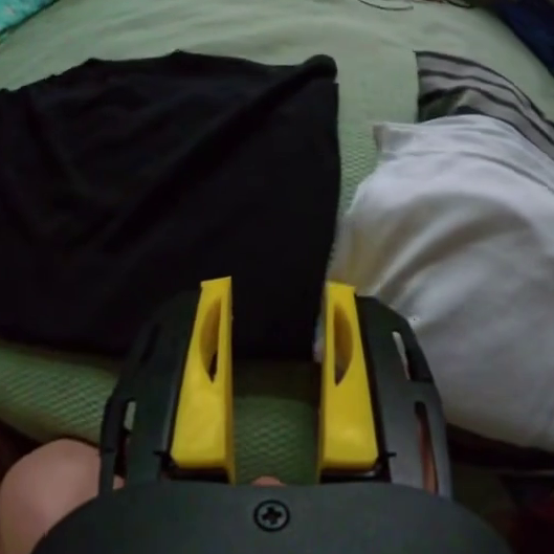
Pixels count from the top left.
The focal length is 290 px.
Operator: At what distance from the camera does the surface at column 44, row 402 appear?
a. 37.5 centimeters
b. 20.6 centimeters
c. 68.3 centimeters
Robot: b
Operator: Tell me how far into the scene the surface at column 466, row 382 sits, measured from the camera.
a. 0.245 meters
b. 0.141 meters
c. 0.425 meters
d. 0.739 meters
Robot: b
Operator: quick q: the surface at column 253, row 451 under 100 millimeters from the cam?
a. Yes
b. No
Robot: b
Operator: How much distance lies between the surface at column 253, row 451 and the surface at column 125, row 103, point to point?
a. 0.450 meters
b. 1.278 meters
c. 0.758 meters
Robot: a
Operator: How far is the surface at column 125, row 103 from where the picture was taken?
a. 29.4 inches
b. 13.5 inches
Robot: b
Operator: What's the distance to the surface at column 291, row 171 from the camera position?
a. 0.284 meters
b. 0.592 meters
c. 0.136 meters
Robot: a
